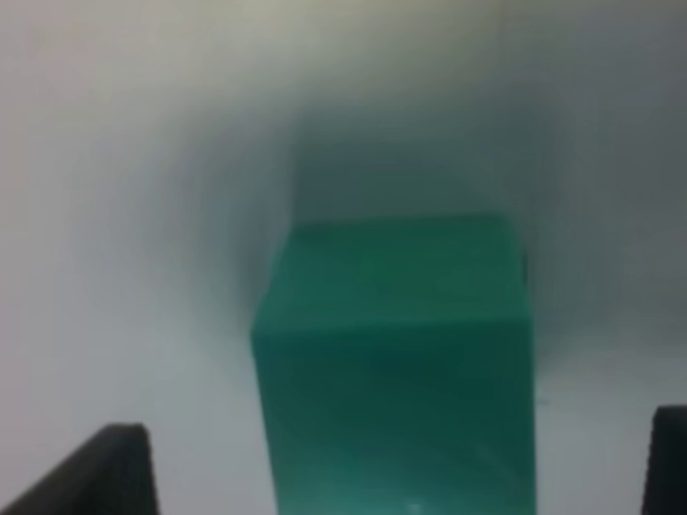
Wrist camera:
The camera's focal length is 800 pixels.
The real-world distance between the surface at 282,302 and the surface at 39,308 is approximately 0.062 m.
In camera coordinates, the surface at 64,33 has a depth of 0.138 m.
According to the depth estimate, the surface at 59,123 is 0.143 m from the camera.
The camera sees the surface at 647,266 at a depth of 0.144 m.
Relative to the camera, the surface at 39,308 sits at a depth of 0.156 m.
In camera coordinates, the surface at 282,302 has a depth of 0.119 m.
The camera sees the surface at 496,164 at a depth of 0.140 m.
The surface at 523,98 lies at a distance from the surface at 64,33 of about 0.079 m.
